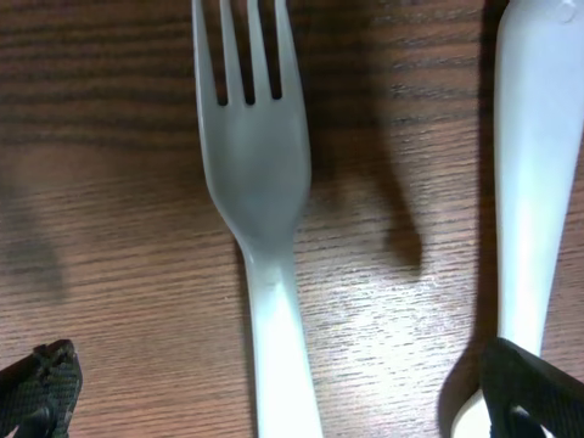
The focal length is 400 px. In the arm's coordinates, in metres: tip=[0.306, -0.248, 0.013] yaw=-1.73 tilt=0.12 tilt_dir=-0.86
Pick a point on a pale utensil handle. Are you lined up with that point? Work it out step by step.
Pale utensil handle: at (288, 415)
Where the gripper would land: (266, 329)
Gap right in the picture ≈ 0.008 m
Gap up in the picture ≈ -0.034 m
Picture right, in the arm's axes = (cos(yaw), sin(yaw)) = (cos(-1.73), sin(-1.73)) = (-0.159, -0.987)
Picture up, in the arm's axes = (-sin(yaw), cos(yaw)) = (0.987, -0.159)
Move = gap right × picture right + gap up × picture up = 0.008 × (-0.159, -0.987) + (-0.034) × (0.987, -0.159) = (-0.035, -0.002) m
New position = tip + move = (0.306, -0.248) + (-0.035, -0.002) = (0.271, -0.250) m
Distance to move = √((-0.035)² + (-0.002)²) = 0.035 m
Lined up (within 0.02 m)? 0.035 ≥ 0.02, so no
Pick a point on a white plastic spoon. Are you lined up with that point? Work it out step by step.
White plastic spoon: at (550, 28)
Where the gripper would land: (266, 329)
Gap right in the picture ≈ 0.062 m
Gap up in the picture ≈ 0.075 m
Picture right, in the arm's axes = (cos(yaw), sin(yaw)) = (cos(-1.73), sin(-1.73)) = (-0.159, -0.987)
Picture up, in the arm's axes = (-sin(yaw), cos(yaw)) = (0.987, -0.159)
Move = gap right × picture right + gap up × picture up = 0.062 × (-0.159, -0.987) + 0.075 × (0.987, -0.159) = (0.064, -0.073) m
New position = tip + move = (0.306, -0.248) + (0.064, -0.073) = (0.370, -0.321) m
Distance to move = √(0.064² + (-0.073)²) = 0.097 m
Lined up (within 0.02 m)? 0.097 ≥ 0.02, so no
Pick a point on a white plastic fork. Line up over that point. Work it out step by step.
White plastic fork: at (253, 134)
Where the gripper would land: (266, 329)
Gap right in the picture ≈ -0.002 m
Gap up in the picture ≈ 0.051 m
Picture right, in the arm's axes = (cos(yaw), sin(yaw)) = (cos(-1.73), sin(-1.73)) = (-0.159, -0.987)
Picture up, in the arm's axes = (-sin(yaw), cos(yaw)) = (0.987, -0.159)
Move = gap right × picture right + gap up × picture up = -0.002 × (-0.159, -0.987) + 0.051 × (0.987, -0.159) = (0.051, -0.006) m
New position = tip + move = (0.306, -0.248) + (0.051, -0.006) = (0.357, -0.254) m
Distance to move = √(0.051² + (-0.006)²) = 0.051 m
Lined up before the move (within 0.02 m)? 0.051 ≥ 0.02, so no
